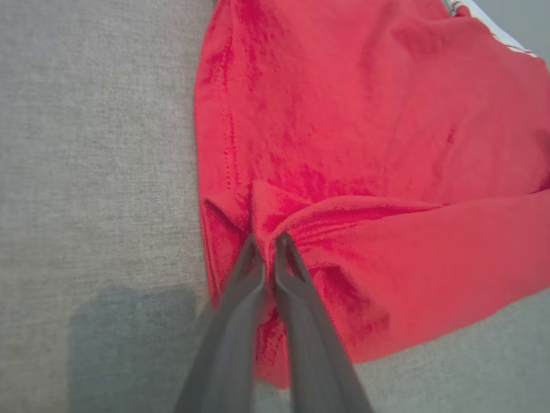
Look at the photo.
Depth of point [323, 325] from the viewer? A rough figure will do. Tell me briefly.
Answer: The distance between the lens and point [323, 325] is 0.07 meters.
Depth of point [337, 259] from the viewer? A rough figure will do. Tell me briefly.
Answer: The distance between the lens and point [337, 259] is 0.12 meters.
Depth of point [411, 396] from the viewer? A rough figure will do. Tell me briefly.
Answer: The distance between the lens and point [411, 396] is 0.13 meters.
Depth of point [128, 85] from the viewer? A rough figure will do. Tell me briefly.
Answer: The distance between the lens and point [128, 85] is 0.12 meters.
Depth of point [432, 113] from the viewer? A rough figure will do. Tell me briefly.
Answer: The distance between the lens and point [432, 113] is 0.19 meters.
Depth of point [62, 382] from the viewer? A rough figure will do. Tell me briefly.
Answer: The distance between the lens and point [62, 382] is 0.08 meters.
